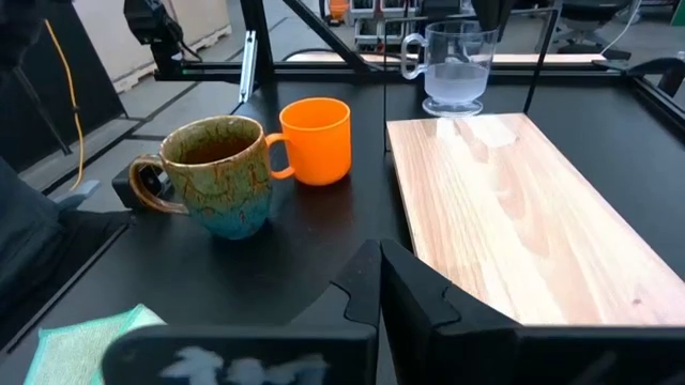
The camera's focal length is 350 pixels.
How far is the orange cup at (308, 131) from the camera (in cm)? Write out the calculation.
Physical size ≈ 11.2 cm
Edges: (308, 98), (308, 184)
Size in pixels = 184 - 98 = 86 px
Distance = focal length * physical size / size in pixels = 350 * 11.2 / 86 = 45.6 cm
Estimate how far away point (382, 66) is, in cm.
73.1
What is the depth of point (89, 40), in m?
2.304
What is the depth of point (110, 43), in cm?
267.0
